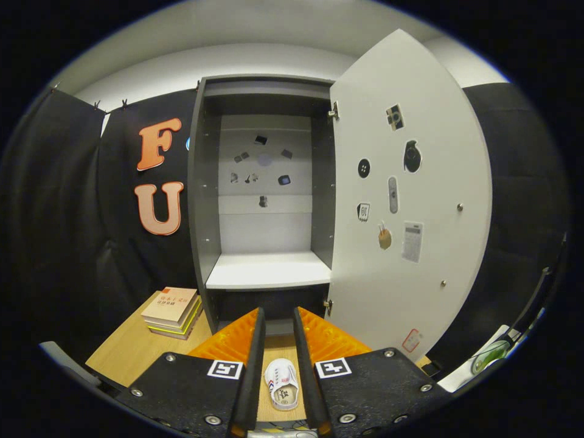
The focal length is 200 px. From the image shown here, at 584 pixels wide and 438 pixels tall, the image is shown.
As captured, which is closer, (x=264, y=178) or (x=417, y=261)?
(x=417, y=261)

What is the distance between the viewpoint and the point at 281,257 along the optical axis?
705 mm

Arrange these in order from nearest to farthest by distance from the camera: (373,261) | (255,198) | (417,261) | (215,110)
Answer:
(417,261)
(373,261)
(215,110)
(255,198)

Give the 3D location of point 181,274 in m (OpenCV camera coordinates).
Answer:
(-0.569, 0.328, 0.883)

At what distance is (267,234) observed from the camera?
0.752 m

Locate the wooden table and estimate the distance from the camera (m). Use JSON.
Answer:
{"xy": [141, 347], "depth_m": 0.380}

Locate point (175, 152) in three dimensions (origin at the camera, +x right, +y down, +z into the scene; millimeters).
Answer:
(-566, -387, 815)

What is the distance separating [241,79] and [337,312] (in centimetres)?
75.8

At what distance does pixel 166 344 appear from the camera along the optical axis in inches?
17.35

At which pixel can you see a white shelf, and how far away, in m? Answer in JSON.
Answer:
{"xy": [268, 271], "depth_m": 0.571}

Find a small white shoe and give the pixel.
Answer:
[281,383]

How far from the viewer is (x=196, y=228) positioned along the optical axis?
1.427 ft

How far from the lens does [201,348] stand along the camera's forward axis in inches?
2.90

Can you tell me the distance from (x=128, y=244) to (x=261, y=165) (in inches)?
33.48

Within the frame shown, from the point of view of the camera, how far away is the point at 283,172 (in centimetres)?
74.5

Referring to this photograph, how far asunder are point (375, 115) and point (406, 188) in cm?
17.6

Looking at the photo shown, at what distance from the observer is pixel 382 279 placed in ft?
1.050

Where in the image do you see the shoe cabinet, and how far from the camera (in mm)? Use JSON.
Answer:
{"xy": [201, 201], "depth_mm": 478}

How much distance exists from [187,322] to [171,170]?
2.579 feet

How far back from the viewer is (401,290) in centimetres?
26.8

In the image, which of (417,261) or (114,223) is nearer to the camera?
(417,261)
